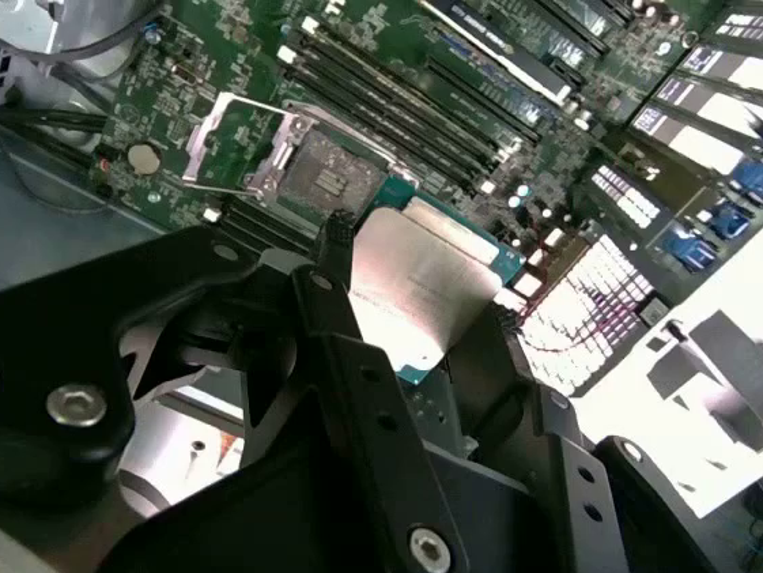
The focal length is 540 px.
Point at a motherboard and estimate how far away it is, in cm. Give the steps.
Location: (275, 115)
Edge pixels: (108, 125), (623, 125)
Apparent size = 623 - 108 = 515 px
Actual size ≈ 33.3 cm
Depth = focal length * actual size / apparent size = 540 * 33.3 / 515 = 34.9 cm
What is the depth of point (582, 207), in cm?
36.9
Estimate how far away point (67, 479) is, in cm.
6.0
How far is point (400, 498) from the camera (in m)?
0.067
